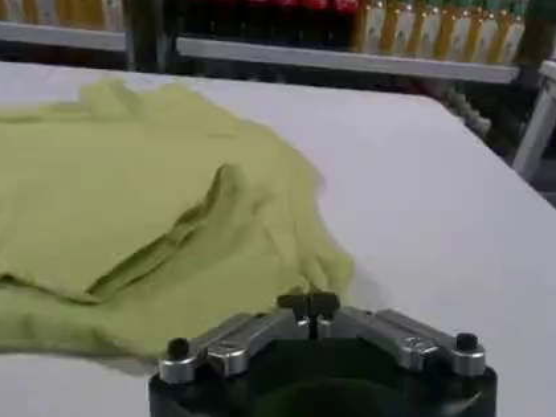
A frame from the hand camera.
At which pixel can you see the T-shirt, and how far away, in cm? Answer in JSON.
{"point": [68, 207], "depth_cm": 31.5}
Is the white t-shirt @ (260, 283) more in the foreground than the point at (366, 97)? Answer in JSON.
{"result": null}
